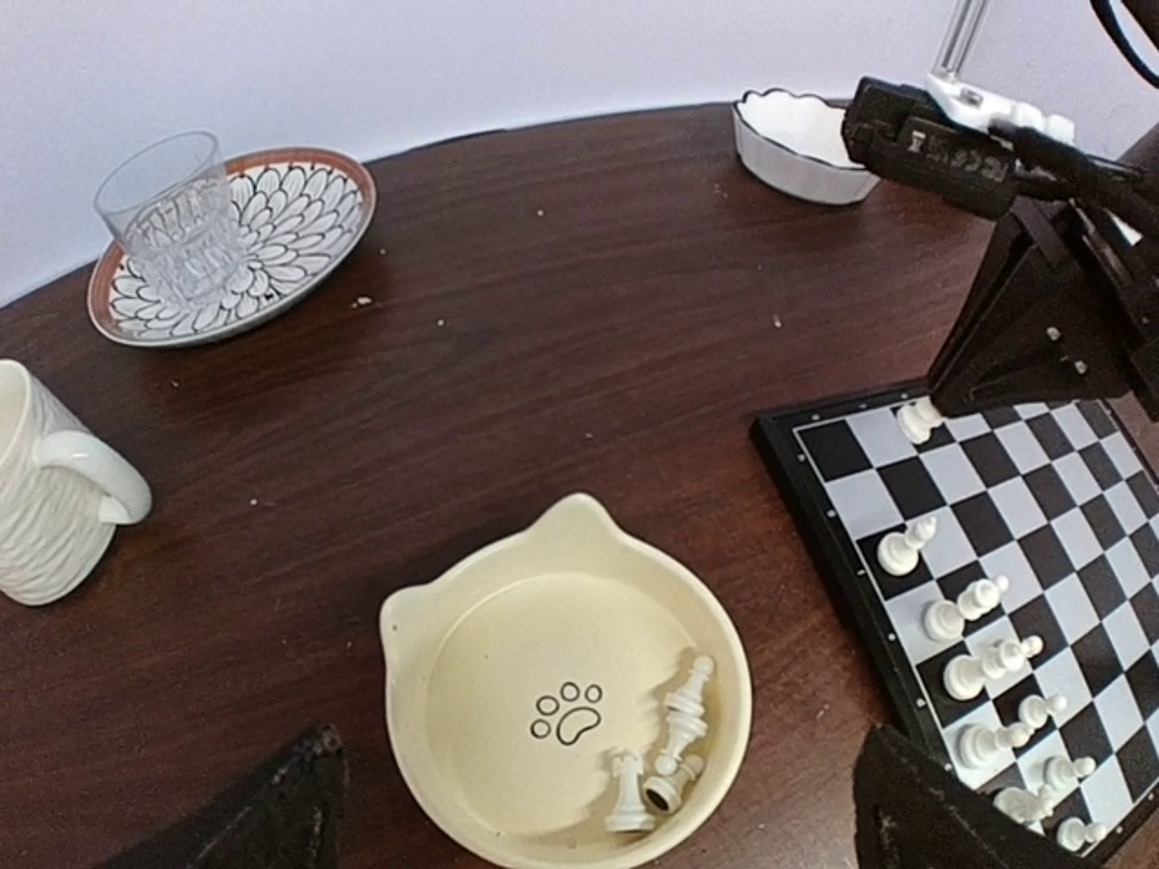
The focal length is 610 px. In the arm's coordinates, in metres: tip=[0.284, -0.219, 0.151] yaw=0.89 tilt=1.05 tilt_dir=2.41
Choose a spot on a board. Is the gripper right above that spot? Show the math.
Board: at (1040, 493)
Where the gripper would land: (575, 801)
Error right in the image ≈ 0.256 m
Error up in the image ≈ 0.134 m
Image right, in the arm's axes = (cos(yaw), sin(yaw)) = (cos(0.89), sin(0.89)) = (0.629, 0.777)
Image up, in the arm's axes = (-sin(yaw), cos(yaw)) = (-0.777, 0.629)
Move = error right × image right + error up × image up = 0.256 × (0.629, 0.777) + 0.134 × (-0.777, 0.629) = (0.057, 0.283) m
New position = tip + move = (0.284, -0.219) + (0.057, 0.283) = (0.341, 0.064) m
Distance to move = √(0.057² + 0.283²) = 0.289 m
Lined up (within 0.02 m)? 0.289 ≥ 0.02, so no
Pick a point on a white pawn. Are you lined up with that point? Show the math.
White pawn: at (899, 547)
Where the gripper would land: (575, 801)
Error right in the image ≈ 0.141 m
Error up in the image ≈ 0.099 m
Image right, in the arm's axes = (cos(yaw), sin(yaw)) = (cos(0.89), sin(0.89)) = (0.629, 0.777)
Image up, in the arm's axes = (-sin(yaw), cos(yaw)) = (-0.777, 0.629)
Move = error right × image right + error up × image up = 0.141 × (0.629, 0.777) + 0.099 × (-0.777, 0.629) = (0.012, 0.172) m
New position = tip + move = (0.284, -0.219) + (0.012, 0.172) = (0.296, -0.047) m
Distance to move = √(0.012² + 0.172²) = 0.172 m
Lined up (within 0.02 m)? 0.172 ≥ 0.02, so no
